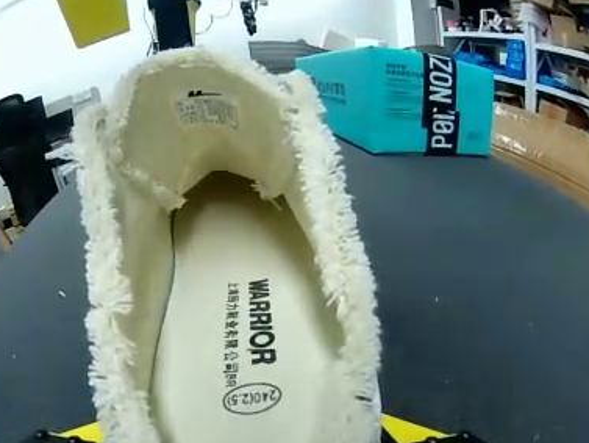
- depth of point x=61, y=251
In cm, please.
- 22.8 cm
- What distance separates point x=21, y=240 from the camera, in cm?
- 26.2 cm
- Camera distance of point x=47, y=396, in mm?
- 101 mm
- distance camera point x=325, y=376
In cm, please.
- 7.8 cm
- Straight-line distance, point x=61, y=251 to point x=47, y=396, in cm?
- 16.3 cm
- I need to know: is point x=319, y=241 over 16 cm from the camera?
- no
